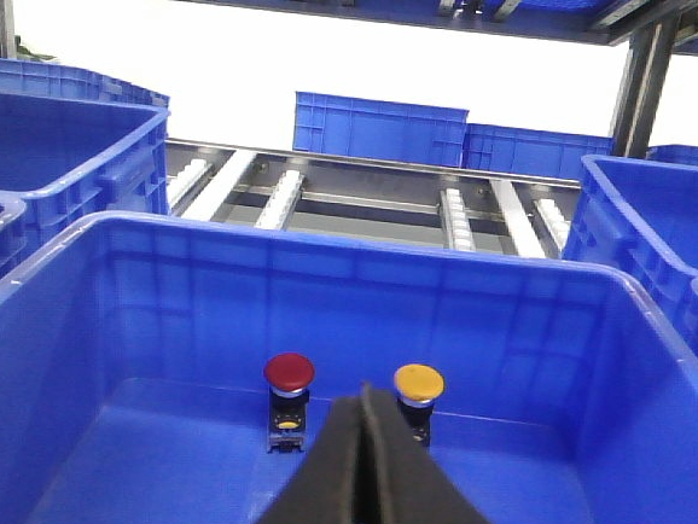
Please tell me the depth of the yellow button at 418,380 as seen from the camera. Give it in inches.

about 17.2 in

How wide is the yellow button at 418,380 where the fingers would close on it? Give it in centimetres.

about 3.6 cm

